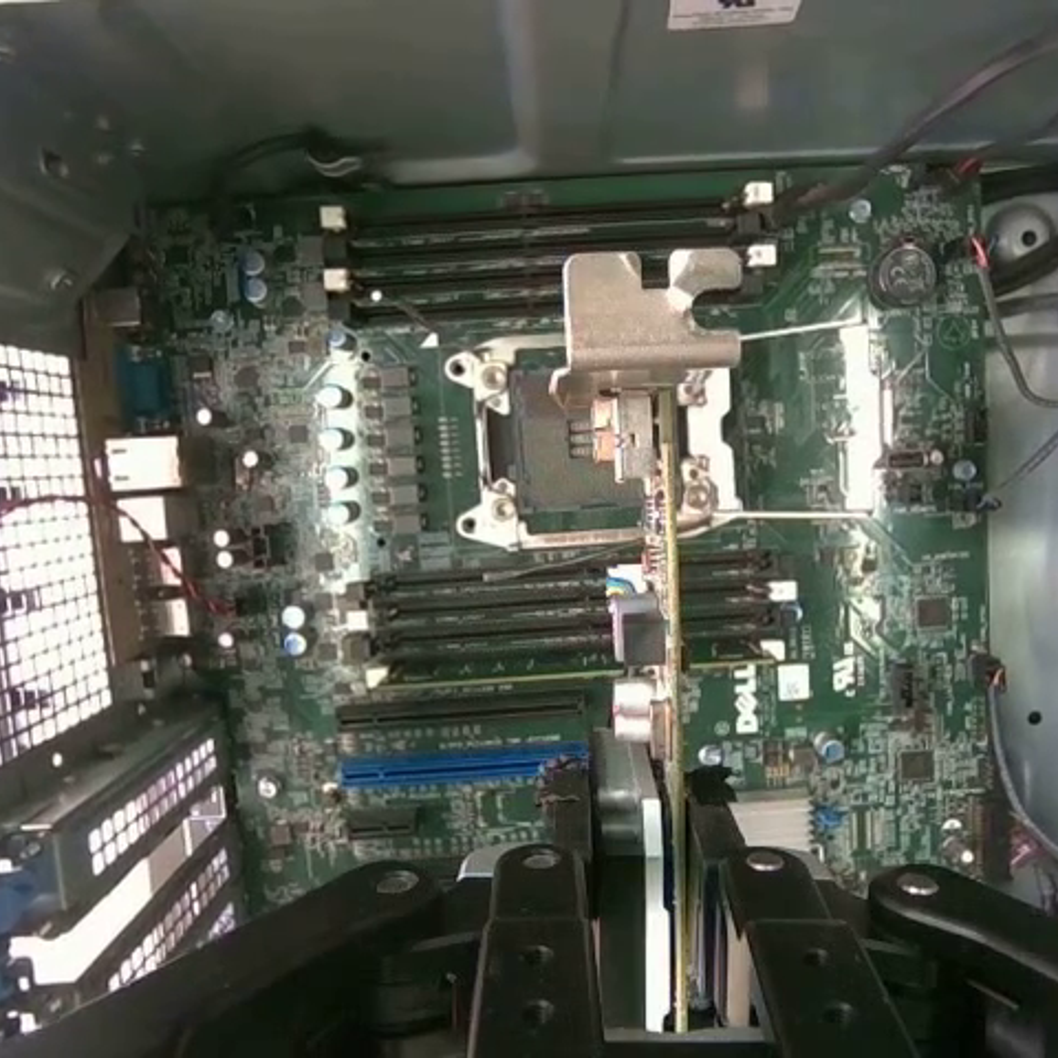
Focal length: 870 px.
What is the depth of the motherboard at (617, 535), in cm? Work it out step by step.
Real span ≈ 28.9 cm
Edge pixels: (186, 552), (983, 522)
Apparent span = √((983 - 186)² + (552 - 522)²) = 798 px
Depth = focal length × real span / apparent span = 870 × 28.9 / 798 = 31.5 cm
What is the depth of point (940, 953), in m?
0.092
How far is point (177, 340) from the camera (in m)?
0.305
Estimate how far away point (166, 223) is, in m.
0.302
